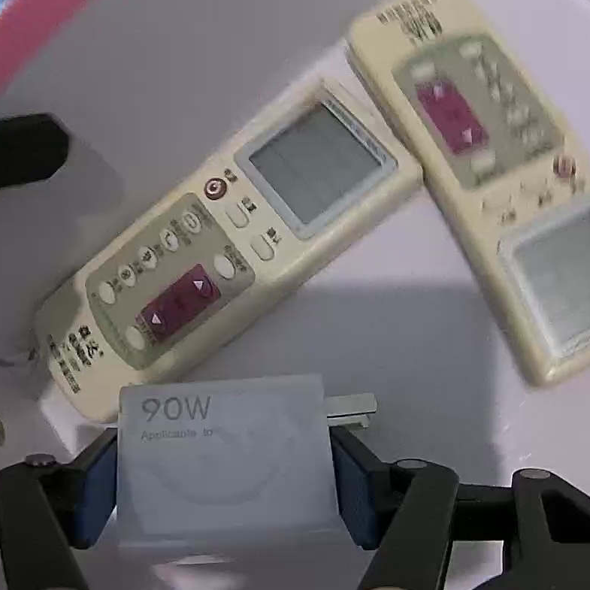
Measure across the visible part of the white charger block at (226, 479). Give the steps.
Actual size ≈ 3.8 cm
Edge pixels: (220, 381), (231, 542)
Apparent size = √((231 - 220)² + (542 - 381)²) = 161 px
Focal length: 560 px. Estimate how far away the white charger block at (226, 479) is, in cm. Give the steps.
Distance from the camera = focal length · actual size / apparent size = 560 · 3.8 / 161 = 13.2 cm
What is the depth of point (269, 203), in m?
0.181
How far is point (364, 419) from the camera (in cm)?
17.1
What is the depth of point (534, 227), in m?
0.151
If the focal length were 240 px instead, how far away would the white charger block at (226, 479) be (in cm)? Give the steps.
Distance from the camera = focal length · actual size / apparent size = 240 · 3.8 / 161 = 5.7 cm
